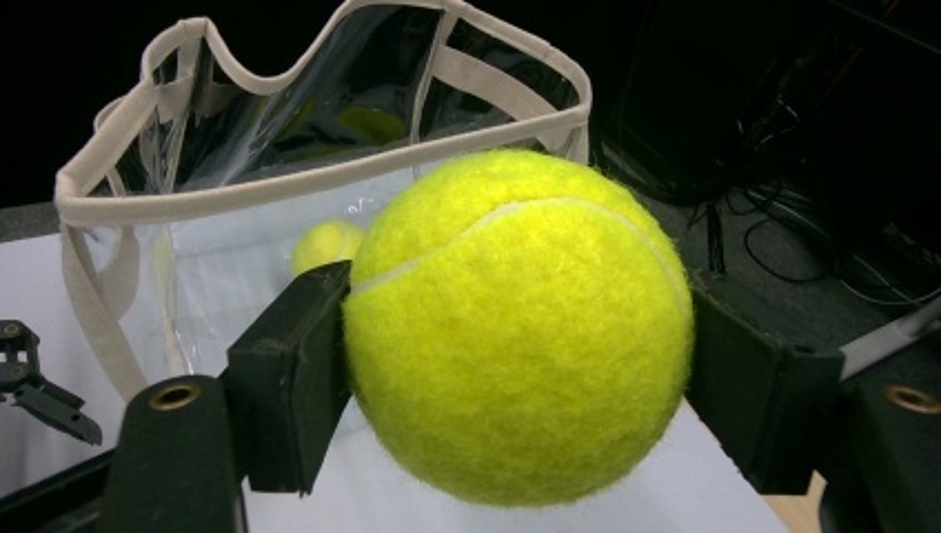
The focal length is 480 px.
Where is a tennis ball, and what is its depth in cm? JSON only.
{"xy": [522, 327], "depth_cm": 7.1}
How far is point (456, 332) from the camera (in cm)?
7.3
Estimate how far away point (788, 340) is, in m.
0.070
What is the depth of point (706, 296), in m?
0.085
